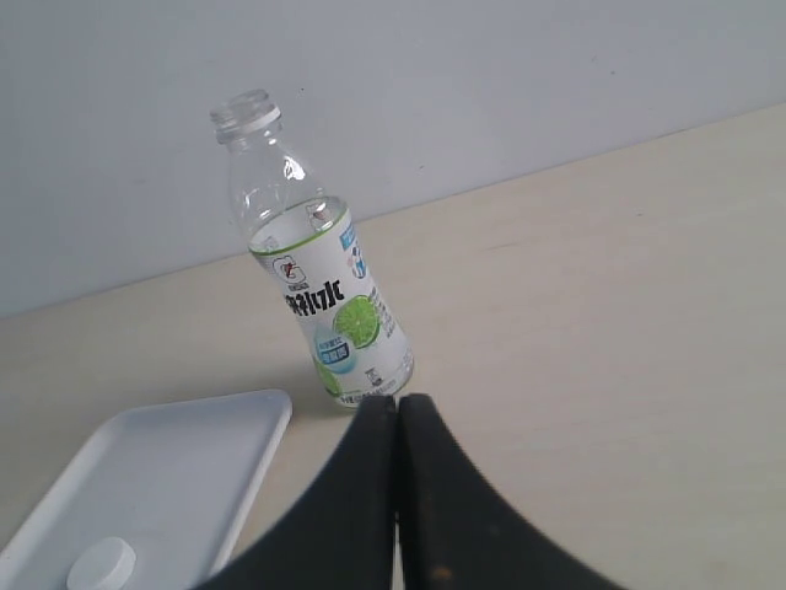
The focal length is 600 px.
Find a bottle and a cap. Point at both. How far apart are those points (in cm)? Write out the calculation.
Bottle: at (316, 288), depth ~ 39.4 cm
Cap: at (101, 564), depth ~ 38.9 cm
Difference in the image plane ~ 22.2 cm
Depth difference = 39.4 - 38.9 = 0.5 cm
Distance = sqrt(difference in the image plane**2 + depth difference**2) = sqrt(22.2**2 + 0.5**2) = 22.2 cm
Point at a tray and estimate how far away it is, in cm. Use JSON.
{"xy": [184, 454], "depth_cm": 47.1}
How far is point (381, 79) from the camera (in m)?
0.627
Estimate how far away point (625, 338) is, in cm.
41.2
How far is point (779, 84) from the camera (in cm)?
59.0
